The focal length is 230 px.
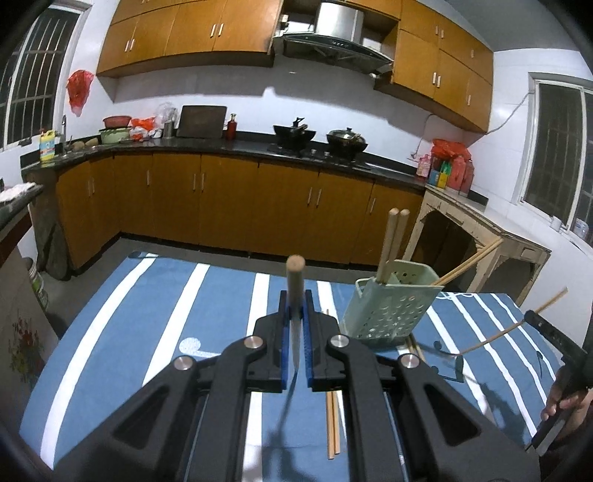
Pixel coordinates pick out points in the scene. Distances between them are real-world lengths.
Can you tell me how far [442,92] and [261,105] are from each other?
1.538m

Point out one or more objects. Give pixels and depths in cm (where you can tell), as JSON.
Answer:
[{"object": "table", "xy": [148, 315], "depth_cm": 31.1}, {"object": "pale green perforated utensil holder", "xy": [389, 303], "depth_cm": 29.8}, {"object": "wooden chopstick", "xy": [295, 281]}]

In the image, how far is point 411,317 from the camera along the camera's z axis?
0.326 metres

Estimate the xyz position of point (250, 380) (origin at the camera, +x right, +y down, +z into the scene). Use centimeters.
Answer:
(-1.4, 4.3, 6.1)

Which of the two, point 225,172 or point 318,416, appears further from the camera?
point 225,172

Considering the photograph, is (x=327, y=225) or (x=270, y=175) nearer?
(x=270, y=175)

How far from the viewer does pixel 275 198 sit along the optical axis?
1.468 metres

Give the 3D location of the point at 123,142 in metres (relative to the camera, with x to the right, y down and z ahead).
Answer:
(-1.434, -0.824, 1.348)

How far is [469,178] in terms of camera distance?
1627 mm

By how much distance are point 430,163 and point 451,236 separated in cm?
72.8

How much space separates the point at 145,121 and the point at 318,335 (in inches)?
89.80

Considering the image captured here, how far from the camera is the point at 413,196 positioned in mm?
1481

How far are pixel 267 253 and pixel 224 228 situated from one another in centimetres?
36.7

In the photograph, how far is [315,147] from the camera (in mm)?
1838

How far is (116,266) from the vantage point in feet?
4.026

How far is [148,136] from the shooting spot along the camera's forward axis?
155.7 cm

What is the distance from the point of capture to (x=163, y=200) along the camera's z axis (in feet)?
4.644

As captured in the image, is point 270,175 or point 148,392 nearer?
point 148,392
